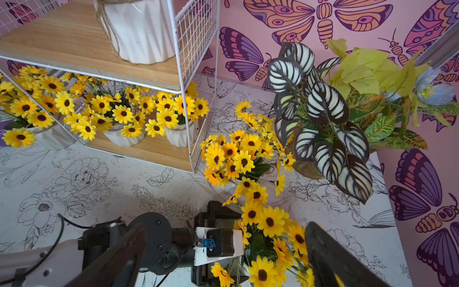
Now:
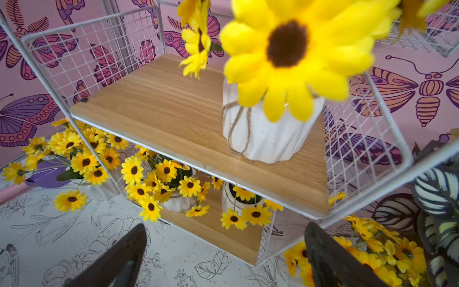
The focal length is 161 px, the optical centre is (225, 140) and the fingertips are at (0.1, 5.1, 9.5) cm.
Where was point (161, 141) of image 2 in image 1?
[65, 60]
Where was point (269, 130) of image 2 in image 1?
[127, 30]
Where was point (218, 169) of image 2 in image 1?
[108, 71]
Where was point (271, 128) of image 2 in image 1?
[126, 28]
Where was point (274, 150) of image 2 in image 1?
[141, 49]
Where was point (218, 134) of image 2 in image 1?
[113, 51]
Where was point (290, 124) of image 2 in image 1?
[137, 21]
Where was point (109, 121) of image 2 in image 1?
[20, 53]
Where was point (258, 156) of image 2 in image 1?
[136, 58]
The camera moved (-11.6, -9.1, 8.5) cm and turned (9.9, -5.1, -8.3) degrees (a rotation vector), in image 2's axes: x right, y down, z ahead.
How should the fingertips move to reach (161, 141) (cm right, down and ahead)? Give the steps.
In image 1: (65, 60)
Lens distortion: small, but non-square pixels can throw off triangulation
Depth by eye ≈ 17.3 cm
Right of the camera = (x - centre x) · depth / focal length = (161 - 225) · 17.3 / 161 = -6.9 cm
Down from the camera = (y - centre y) · depth / focal length = (141 - 140) · 17.3 / 161 = 0.1 cm
From the fingertips = (right, down, depth) - fingertips = (-6.9, 0.1, 17.3) - (0.1, 5.1, 9.5) = (-7.0, -5.0, 7.8) cm
If I closed now, would that point be between the fingertips? no
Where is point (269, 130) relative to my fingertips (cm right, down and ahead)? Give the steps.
In image 1: (127, 30)
Lens distortion: small
Corrected for the turn = (127, 30) rotated by (-9.9, 5.1, 8.3) degrees = (166, 60)
Shift in x = 166 - 269 = -103 px
Pixels from centre = 166 - 225 = -59 px
Depth = (focal length · move right - pixels from centre · move ahead) / shift = (161 · (-11.6) - (-59) · 8.5) / (-103) = (-1867.6 - (-501.5)) / (-103) = -1366.1 / (-103) = 13.3 cm
Right of the camera = (x - centre x) · depth / focal length = (269 - 225) · 13.3 / 161 = 3.6 cm
Down from the camera = (y - centre y) · depth / focal length = (130 - 140) · 13.3 / 161 = -0.8 cm
From the fingertips = (right, down, depth) - fingertips = (3.6, -0.8, 13.3) - (0.1, 5.1, 9.5) = (3.5, -5.9, 3.8) cm
If I closed now, would that point be between the fingertips? no
